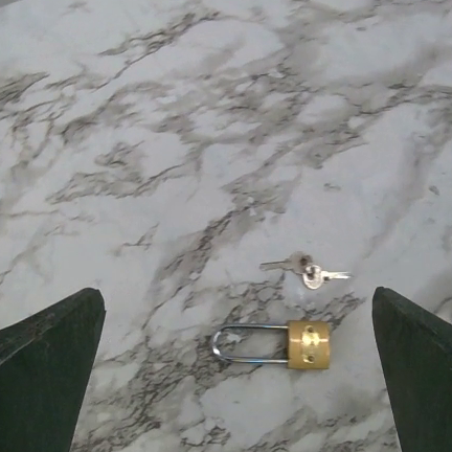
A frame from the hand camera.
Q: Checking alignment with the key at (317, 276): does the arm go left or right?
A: right
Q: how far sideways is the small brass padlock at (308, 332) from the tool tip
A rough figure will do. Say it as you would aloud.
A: four centimetres right
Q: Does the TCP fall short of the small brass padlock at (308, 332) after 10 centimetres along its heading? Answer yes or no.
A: no
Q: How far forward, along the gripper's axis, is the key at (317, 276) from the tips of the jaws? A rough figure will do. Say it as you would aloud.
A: ten centimetres
